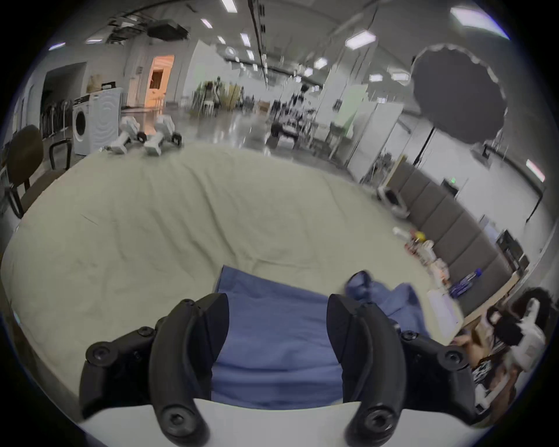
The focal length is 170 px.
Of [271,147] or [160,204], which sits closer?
[160,204]

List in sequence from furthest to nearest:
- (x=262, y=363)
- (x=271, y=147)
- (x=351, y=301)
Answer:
(x=271, y=147), (x=262, y=363), (x=351, y=301)

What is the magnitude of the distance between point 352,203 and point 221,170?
607mm

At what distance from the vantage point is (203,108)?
13.228ft

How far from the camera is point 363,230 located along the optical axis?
0.589 meters

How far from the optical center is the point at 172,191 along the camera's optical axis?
1.301ft

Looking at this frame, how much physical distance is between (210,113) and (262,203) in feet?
17.445

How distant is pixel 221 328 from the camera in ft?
0.295

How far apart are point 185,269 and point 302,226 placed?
0.324 m

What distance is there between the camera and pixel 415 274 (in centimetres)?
49.5

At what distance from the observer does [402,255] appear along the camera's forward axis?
1.858ft

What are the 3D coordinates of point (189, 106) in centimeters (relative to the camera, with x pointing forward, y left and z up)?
(442.4, 328.5, 431.3)

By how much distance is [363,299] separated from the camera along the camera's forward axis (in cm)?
31.1

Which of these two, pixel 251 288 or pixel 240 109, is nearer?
pixel 251 288

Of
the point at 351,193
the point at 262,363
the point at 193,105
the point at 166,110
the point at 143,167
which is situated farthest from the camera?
the point at 193,105

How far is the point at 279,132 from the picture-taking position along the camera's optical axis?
11.692 ft

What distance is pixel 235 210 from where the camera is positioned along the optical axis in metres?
0.425

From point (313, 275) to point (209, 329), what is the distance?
0.303 m

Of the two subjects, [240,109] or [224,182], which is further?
[240,109]

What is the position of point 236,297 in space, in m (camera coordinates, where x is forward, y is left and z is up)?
(0.256, 0.072, -0.124)

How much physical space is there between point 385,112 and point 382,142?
2.349ft

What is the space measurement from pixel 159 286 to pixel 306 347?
0.868 ft

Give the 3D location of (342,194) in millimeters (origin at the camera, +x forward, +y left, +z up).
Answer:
(792, -318, 149)
